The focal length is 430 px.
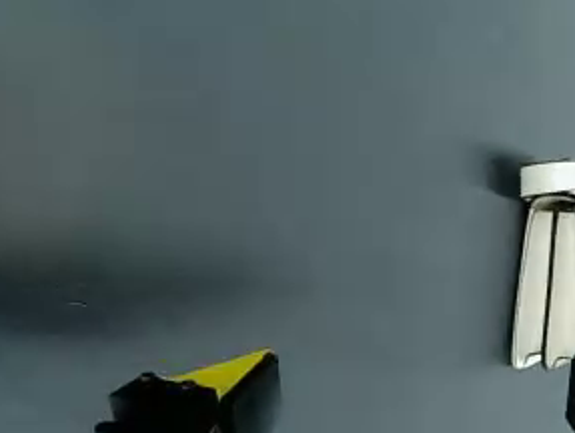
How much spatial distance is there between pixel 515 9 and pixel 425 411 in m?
0.306

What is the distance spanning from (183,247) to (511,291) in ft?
0.768

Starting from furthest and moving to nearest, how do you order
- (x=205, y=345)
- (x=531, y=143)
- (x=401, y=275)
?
(x=531, y=143) > (x=401, y=275) > (x=205, y=345)

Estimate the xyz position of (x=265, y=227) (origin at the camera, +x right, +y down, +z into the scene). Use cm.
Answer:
(-1.0, 0.5, 19.3)

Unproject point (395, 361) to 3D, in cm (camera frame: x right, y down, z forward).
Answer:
(5.9, 8.4, 22.9)

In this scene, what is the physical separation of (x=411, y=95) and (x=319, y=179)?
77 mm

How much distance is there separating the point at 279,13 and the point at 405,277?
6.13 inches

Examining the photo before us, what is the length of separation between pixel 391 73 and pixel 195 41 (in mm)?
109

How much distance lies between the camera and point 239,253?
7.39 inches

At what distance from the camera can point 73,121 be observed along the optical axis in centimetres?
15.3

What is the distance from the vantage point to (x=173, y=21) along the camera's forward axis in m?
0.167

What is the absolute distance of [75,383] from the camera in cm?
15.6

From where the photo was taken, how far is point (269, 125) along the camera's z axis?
19.1 centimetres

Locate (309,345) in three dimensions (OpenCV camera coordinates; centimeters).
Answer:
(0.9, 6.4, 20.5)

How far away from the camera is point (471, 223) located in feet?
0.827

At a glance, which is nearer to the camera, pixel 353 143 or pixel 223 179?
pixel 223 179

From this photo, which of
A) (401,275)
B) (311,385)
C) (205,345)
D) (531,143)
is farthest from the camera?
(531,143)

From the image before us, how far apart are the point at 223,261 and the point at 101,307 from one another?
58mm

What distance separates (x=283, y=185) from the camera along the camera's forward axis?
0.196 m

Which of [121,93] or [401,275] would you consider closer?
[121,93]

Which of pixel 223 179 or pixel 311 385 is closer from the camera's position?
pixel 223 179

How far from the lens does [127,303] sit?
167mm

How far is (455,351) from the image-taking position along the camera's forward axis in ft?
0.825
